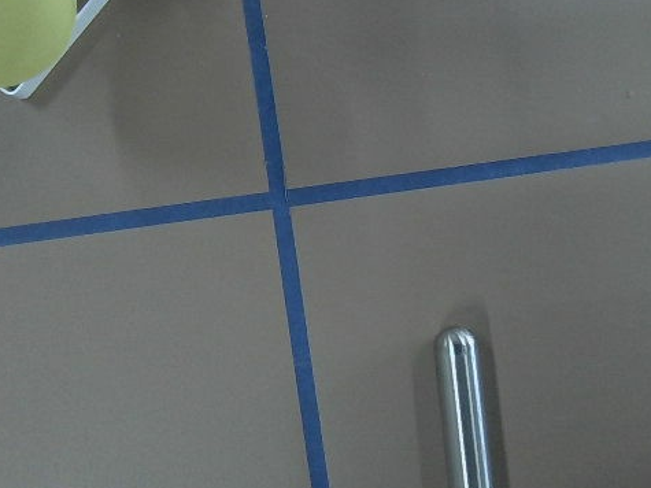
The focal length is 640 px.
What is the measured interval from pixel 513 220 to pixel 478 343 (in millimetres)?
73

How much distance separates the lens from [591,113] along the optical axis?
0.354 meters

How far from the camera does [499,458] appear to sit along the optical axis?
36.4cm

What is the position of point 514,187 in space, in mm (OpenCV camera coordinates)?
(107, -32, 356)

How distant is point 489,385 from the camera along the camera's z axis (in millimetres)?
362

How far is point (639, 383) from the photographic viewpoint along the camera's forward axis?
1.191 ft

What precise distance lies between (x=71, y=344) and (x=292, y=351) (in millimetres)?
120

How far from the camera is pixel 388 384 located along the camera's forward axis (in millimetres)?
361

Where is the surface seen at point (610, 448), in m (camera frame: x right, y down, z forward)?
(0.165, 0.119, 0.365)

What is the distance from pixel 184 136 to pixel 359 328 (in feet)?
0.471

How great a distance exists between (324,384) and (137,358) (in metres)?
0.103

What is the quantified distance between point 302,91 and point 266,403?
175mm

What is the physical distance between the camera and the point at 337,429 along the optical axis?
1.186 feet

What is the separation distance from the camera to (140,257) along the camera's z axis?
35.4 cm

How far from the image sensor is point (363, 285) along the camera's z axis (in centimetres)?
35.7

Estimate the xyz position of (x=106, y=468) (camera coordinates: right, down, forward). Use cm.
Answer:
(-12.0, 12.3, 36.0)

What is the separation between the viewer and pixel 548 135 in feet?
1.162

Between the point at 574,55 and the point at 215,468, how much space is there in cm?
30.7
